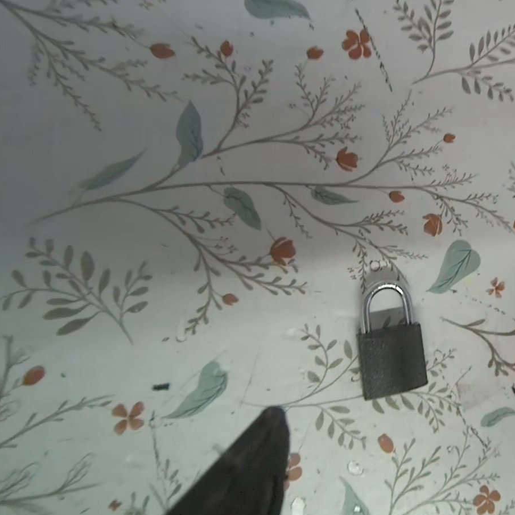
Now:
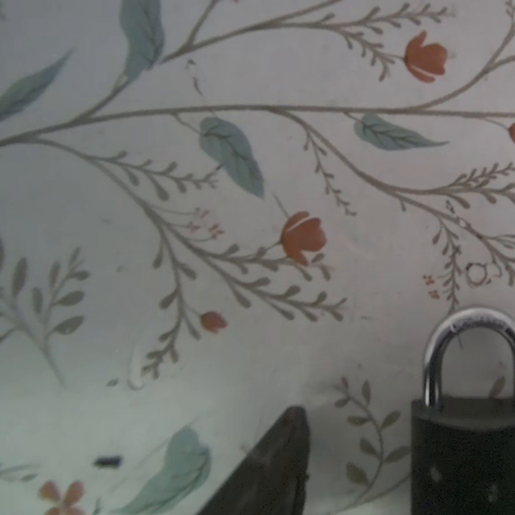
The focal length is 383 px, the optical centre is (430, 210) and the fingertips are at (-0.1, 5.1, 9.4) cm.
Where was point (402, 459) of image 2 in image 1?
[338, 365]
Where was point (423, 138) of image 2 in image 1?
[346, 198]
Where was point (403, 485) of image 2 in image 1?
[340, 378]
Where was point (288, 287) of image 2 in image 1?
[274, 277]
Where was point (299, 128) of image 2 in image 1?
[281, 193]
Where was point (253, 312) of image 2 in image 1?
[254, 292]
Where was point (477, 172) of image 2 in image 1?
[374, 215]
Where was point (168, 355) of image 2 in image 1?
[201, 320]
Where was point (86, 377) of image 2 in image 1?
[147, 337]
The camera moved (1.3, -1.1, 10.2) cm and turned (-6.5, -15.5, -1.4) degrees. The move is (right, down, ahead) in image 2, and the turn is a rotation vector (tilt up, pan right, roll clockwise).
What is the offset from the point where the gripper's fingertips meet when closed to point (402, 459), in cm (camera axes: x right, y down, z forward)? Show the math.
In image 1: (338, 365)
Lens distortion: small
Without the rotation = (338, 365) rotated by (6.5, 15.5, 1.4) degrees = (442, 312)
Disparity in y = 312 - 459 = -147 px
Pixels from centre = 312 - 210 = 102 px
Depth = (focal length * move down - pixels from centre * move ahead) / disparity = (383 * (-1.1) - 102 * 10.2) / (-147) = (-421.3 - 1040.4) / (-147) = -1461.7 / (-147) = 9.9 cm
Right of the camera: about -0.7 cm
Down from the camera: about 6.1 cm
Offset = (right, down, depth) - fingertips = (-0.7, 6.1, 9.9) - (-0.1, 5.1, 9.4) = (-0.6, 1.0, 0.5) cm
If I closed now, would that point be between the fingertips? maybe
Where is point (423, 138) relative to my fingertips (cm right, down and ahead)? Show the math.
In image 1: (346, 198)
Lens distortion: small
Without the rotation = (346, 198) rotated by (6.5, 15.5, 1.4) degrees = (452, 154)
Disparity in x = 452 - 423 = 29 px
Pixels from centre = 452 - 430 = 22 px
Depth = (focal length * move right - pixels from centre * move ahead) / disparity = (383 * 1.3 - 22 * 10.2) / 29 = (497.9 - 224.4) / 29 = 273.5 / 29 = 9.4 cm
Right of the camera = (x - centre x) * depth / focal length = (423 - 430) * 9.4 / 383 = -0.2 cm
Down from the camera = (y - centre y) * depth / focal length = (138 - 210) * 9.4 / 383 = -1.8 cm
Offset = (right, down, depth) - fingertips = (-0.2, -1.8, 9.4) - (-0.1, 5.1, 9.4) = (-0.1, -6.9, 0.0) cm
If I closed now, would that point be between the fingertips? no
